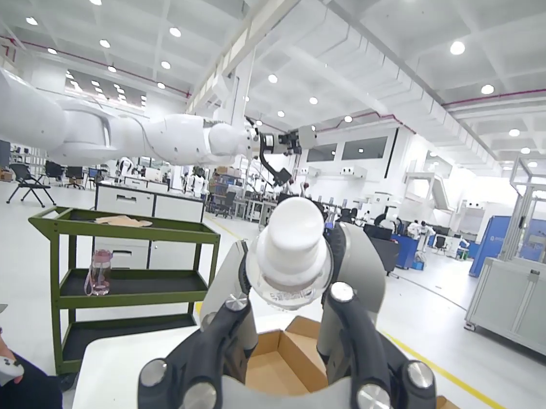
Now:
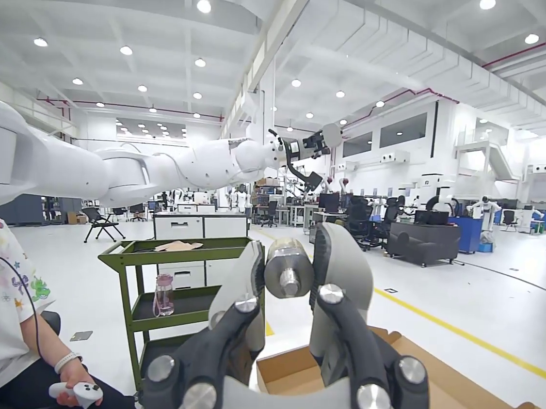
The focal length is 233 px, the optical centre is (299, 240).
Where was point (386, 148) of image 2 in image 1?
[347, 161]
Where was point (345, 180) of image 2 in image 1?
[305, 184]
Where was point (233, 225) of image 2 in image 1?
[187, 209]
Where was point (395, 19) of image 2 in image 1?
[375, 43]
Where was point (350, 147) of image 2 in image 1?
[315, 153]
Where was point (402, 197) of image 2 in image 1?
[355, 209]
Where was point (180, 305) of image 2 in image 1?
[116, 285]
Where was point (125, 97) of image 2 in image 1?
[83, 49]
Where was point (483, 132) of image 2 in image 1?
[431, 164]
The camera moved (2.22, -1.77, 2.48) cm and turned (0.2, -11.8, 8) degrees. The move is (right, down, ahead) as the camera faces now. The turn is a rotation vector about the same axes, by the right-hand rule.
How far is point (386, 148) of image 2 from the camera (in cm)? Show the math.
Match in image 1: (347, 161)
Lens distortion: small
Without the rotation = (347, 161) rotated by (-0.2, 11.8, -8) degrees = (387, 147)
Shift in x = 387 - 386 = 1 px, too small to triangulate
Depth ≈ 605.1 cm
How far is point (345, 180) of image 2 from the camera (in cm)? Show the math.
Match in image 1: (305, 184)
Lens distortion: small
Without the rotation = (305, 184) rotated by (-0.2, 11.8, -8) degrees = (346, 180)
Shift in x = 346 - 345 = 1 px, too small to triangulate
Depth ≈ 628.3 cm
